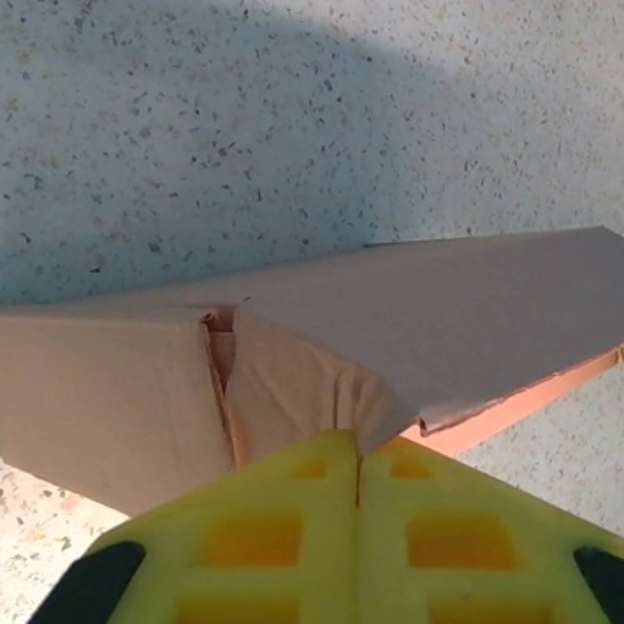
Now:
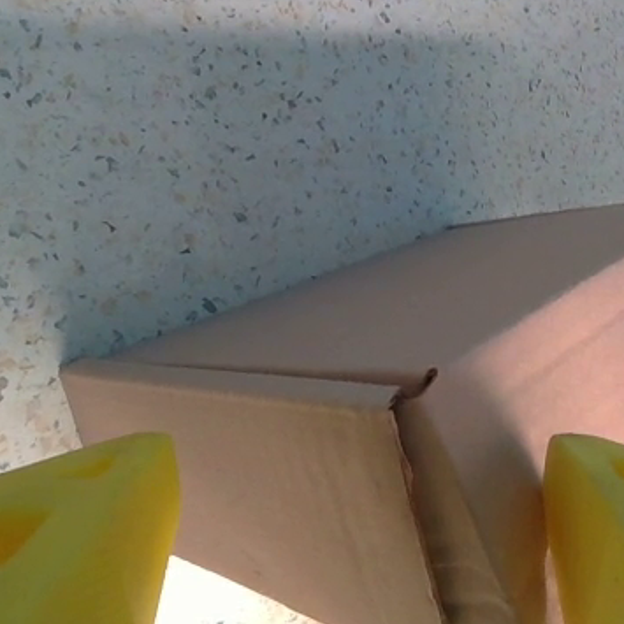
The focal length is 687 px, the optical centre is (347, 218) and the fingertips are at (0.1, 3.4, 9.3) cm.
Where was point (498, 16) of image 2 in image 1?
[443, 98]
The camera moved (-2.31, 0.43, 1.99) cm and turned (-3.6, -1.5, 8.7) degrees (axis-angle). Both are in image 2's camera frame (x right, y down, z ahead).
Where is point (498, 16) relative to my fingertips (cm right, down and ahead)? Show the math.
Same point in image 1: (443, 98)
Lens distortion: small
With the camera's turn undone = (443, 98) rotated by (3.6, 1.5, -8.7) degrees = (440, 38)
Parallax in x = 440 - 498 = -58 px
Pixels from centre = 440 - 347 = 93 px
Depth = (focal length * move right - pixels from centre * move ahead) / parallax = (687 * (-2.31) - 93 * 1.99) / (-58) = (-1586.97 - 185.07) / (-58) = -1772.04 / (-58) = 30.6 cm
Right of the camera = (x - centre x) * depth / focal length = (498 - 347) * 30.6 / 687 = 6.7 cm
Down from the camera = (y - centre y) * depth / focal length = (16 - 218) * 30.6 / 687 = -9.0 cm
Offset = (right, down, depth) - fingertips = (6.7, -9.0, 30.6) - (0.1, 3.4, 9.3) = (6.6, -12.4, 21.3) cm
Between the fingers? no
